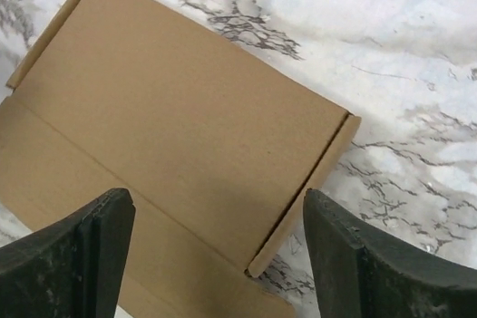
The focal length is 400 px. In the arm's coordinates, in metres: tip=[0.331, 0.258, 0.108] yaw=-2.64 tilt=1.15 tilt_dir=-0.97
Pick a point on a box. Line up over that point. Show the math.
Box: pixel (146, 109)
Going straight down, the gripper lands at: (238, 209)
Error right in the picture ≈ -0.049 m
Error up in the picture ≈ 0.054 m
Picture right, in the arm's axes = (cos(yaw), sin(yaw)) = (cos(-2.64), sin(-2.64)) = (-0.877, -0.481)
Picture up, in the arm's axes = (-sin(yaw), cos(yaw)) = (0.481, -0.877)
Move = error right × picture right + error up × picture up = -0.049 × (-0.877, -0.481) + 0.054 × (0.481, -0.877) = (0.069, -0.024) m
Goal = tip + move = (0.331, 0.258) + (0.069, -0.024) = (0.400, 0.234) m
Distance to move = √(0.069² + (-0.024)²) = 0.073 m
Lined up already (within 0.02 m)? 0.073 ≥ 0.02, so no
